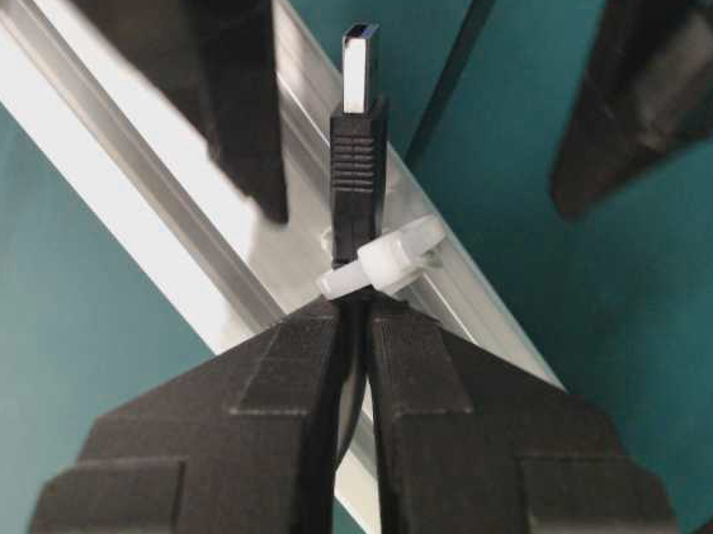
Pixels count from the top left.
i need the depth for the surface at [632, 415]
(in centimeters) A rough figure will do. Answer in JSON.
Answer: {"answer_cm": 23}
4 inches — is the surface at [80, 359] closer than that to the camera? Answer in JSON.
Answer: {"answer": false}
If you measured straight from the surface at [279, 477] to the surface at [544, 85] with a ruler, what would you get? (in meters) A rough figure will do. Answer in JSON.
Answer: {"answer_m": 0.17}
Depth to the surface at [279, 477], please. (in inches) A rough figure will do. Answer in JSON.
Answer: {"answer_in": 3}
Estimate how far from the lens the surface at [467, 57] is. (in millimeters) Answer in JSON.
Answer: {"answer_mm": 212}
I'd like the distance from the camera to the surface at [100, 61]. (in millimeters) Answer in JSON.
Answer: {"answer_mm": 188}
